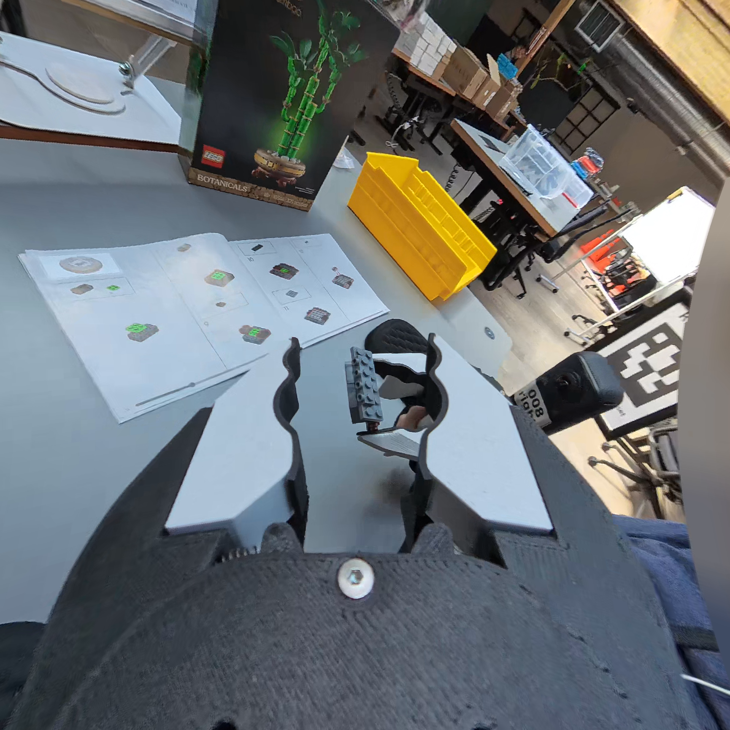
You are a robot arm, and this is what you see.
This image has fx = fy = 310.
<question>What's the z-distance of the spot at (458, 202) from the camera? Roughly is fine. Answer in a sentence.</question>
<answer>It's about 12 feet away.</answer>
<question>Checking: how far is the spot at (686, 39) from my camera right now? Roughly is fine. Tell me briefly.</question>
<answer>Roughly 14 feet from the viewpoint.</answer>
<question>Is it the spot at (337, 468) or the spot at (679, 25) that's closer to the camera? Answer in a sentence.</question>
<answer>It looks like the spot at (337, 468) is nearer.</answer>
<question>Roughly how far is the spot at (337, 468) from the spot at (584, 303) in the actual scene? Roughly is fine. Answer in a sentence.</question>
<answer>It comes to 19 feet.</answer>
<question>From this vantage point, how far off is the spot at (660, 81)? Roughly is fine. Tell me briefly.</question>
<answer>Somewhere near 16 feet.</answer>
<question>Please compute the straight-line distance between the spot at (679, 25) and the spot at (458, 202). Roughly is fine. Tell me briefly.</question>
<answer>Looks like 14 feet.</answer>
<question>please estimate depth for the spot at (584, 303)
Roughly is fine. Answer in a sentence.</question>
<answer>I'd estimate 16 feet.</answer>
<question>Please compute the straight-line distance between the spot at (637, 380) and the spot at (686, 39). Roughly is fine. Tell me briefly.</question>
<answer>Roughly 23 feet.</answer>
